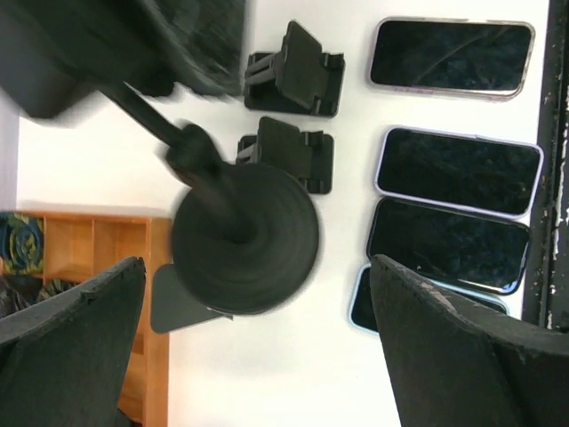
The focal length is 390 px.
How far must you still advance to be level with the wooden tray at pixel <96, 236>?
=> About 0.220 metres.
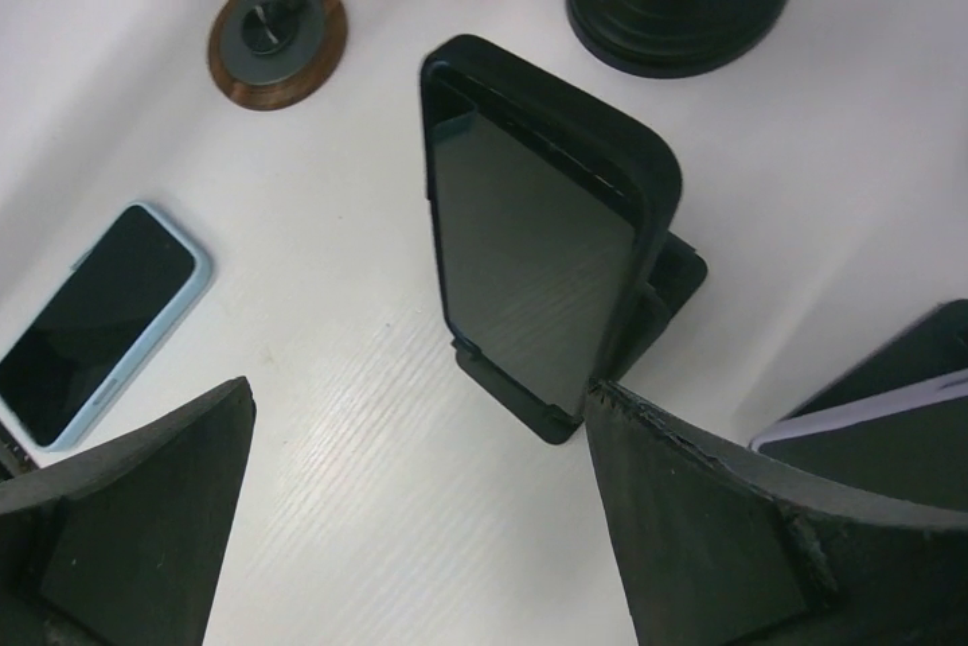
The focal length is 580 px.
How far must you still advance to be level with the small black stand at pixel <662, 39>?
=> About 0.215 metres.
